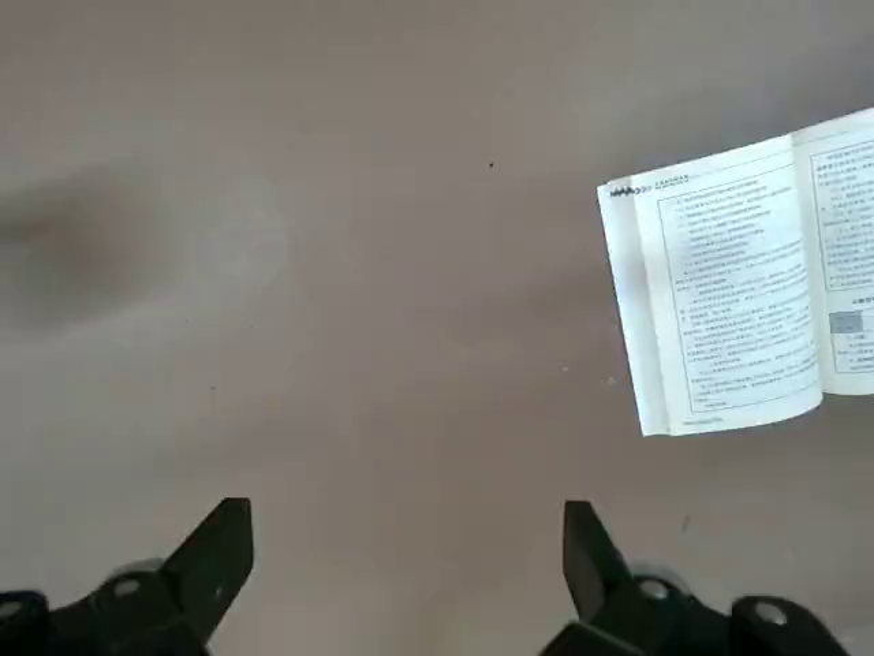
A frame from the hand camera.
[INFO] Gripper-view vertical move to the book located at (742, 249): Up
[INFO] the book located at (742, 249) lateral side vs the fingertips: Right
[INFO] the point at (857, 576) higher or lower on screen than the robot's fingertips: Lower
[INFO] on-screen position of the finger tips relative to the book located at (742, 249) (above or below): Below
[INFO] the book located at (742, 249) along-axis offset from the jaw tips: 29.4cm
